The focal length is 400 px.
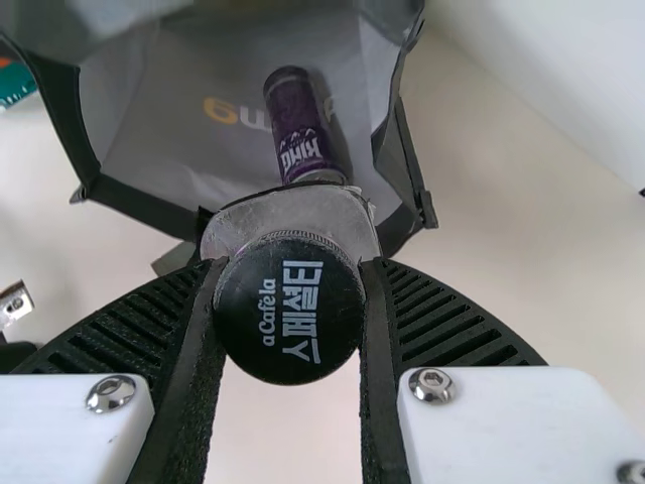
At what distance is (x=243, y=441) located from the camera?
13.83 inches

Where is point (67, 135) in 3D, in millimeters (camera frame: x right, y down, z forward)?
(-135, -56, 206)

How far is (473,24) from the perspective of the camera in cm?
43.0

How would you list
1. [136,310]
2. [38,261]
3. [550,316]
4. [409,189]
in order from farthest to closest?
[38,261], [550,316], [409,189], [136,310]

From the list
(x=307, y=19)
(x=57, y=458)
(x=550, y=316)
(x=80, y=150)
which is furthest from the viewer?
(x=307, y=19)

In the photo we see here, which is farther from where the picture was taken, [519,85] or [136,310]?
[519,85]

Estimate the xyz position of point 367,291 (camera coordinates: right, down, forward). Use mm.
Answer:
(11, 13, 99)

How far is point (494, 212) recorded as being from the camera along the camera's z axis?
1.319 feet

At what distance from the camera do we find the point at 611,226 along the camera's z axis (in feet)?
1.269

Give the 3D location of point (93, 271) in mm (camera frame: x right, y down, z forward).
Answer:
(-245, 32, 418)

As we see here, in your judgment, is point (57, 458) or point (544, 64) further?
point (544, 64)

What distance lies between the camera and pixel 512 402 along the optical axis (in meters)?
0.060

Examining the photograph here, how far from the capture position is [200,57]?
0.463 m

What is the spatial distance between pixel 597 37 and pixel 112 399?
42.7 centimetres

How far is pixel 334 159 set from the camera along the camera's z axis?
1.080 ft

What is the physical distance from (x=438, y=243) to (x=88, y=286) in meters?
0.366

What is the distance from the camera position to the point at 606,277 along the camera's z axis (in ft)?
1.219

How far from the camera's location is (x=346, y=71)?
1.490ft

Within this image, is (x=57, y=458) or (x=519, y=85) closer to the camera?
(x=57, y=458)

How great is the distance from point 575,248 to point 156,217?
0.378 meters

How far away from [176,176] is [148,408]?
25.9 cm

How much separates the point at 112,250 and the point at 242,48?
28.2 cm

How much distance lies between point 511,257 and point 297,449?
0.268 metres
